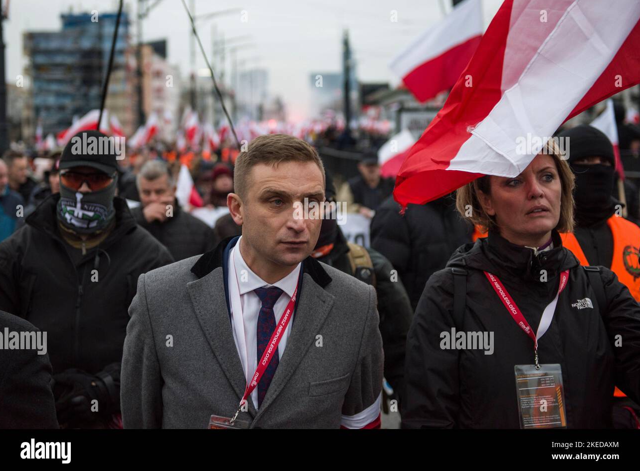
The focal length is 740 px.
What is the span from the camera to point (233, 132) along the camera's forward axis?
200 inches

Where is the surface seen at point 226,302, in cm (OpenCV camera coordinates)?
(-35, 25, 278)

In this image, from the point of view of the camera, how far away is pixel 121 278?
412cm

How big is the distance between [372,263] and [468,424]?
1.82m

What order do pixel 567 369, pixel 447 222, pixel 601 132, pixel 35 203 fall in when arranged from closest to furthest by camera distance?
pixel 567 369
pixel 601 132
pixel 447 222
pixel 35 203

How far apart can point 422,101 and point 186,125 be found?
20961mm

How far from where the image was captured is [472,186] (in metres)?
3.20

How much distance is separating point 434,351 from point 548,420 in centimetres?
48

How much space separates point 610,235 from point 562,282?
1.31 metres

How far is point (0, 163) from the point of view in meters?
8.07

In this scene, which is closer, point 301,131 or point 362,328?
point 362,328

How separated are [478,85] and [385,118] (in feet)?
226

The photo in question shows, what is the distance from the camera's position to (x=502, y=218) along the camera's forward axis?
2987mm

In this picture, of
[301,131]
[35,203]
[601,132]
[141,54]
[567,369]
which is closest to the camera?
[567,369]

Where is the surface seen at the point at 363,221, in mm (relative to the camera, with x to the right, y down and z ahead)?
(463, -154, 7852)

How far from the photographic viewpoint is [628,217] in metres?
6.43

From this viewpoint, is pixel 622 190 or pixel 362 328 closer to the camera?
pixel 362 328

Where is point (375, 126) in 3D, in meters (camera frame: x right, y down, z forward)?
(3.81, -7.42, 50.18)

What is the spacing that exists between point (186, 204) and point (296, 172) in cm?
708

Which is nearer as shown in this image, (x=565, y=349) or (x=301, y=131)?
(x=565, y=349)

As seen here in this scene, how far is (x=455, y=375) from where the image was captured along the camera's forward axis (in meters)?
2.83

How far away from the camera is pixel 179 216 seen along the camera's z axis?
20.4 feet

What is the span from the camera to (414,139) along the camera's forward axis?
36.2 ft
